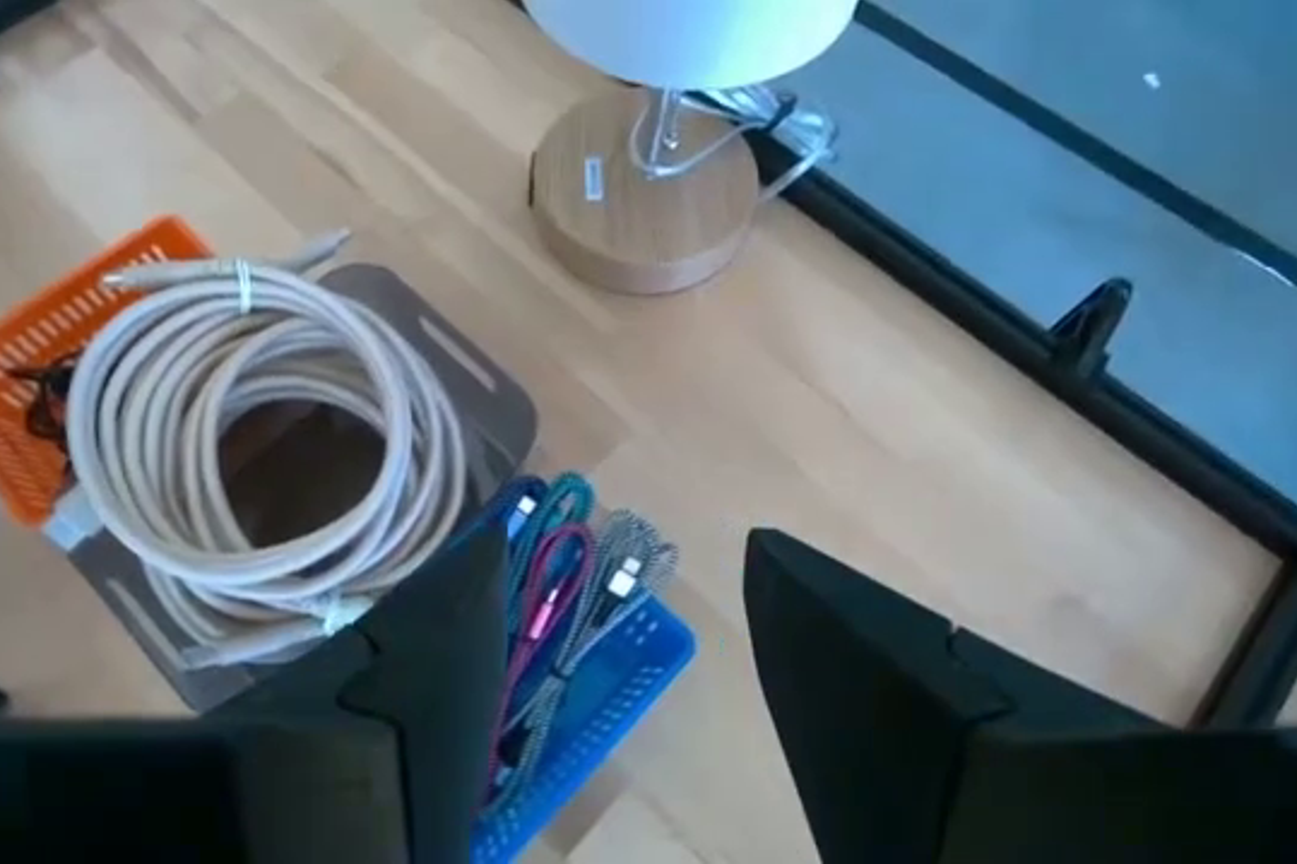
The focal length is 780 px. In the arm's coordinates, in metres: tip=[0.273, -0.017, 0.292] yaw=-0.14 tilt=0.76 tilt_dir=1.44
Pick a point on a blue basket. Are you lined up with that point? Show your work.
Blue basket: pixel (622, 679)
Where the gripper would land if lowered vertically: (586, 701)
Error right in the image ≈ 0.017 m
Error up in the image ≈ 0.009 m
Image right, in the arm's axes = (cos(yaw), sin(yaw)) = (cos(-0.14), sin(-0.14)) = (0.990, -0.140)
Image up, in the arm's axes = (-sin(yaw), cos(yaw)) = (0.140, 0.990)
Move = error right × image right + error up × image up = 0.017 × (0.990, -0.140) + 0.009 × (0.140, 0.990) = (0.018, 0.007) m
Goal = tip + move = (0.273, -0.017) + (0.018, 0.007) = (0.291, -0.010) m
Distance to move = √(0.018² + 0.007²) = 0.019 m
Lined up (within 0.02 m)? 0.019 < 0.02, so yes
